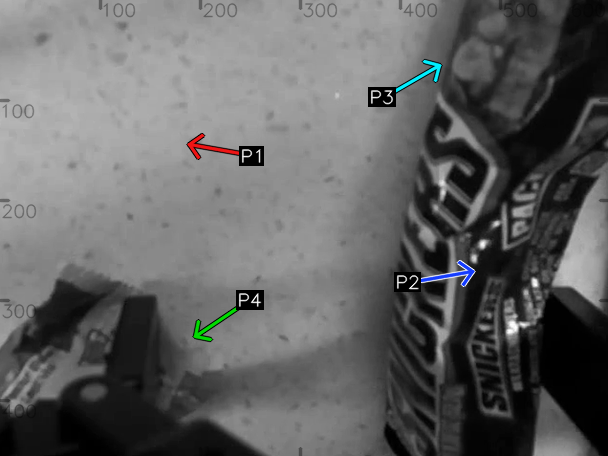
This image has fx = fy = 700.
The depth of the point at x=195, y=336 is 167 mm.
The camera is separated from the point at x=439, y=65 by 146 mm.
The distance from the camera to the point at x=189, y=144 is 148 mm.
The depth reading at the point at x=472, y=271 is 135 mm.
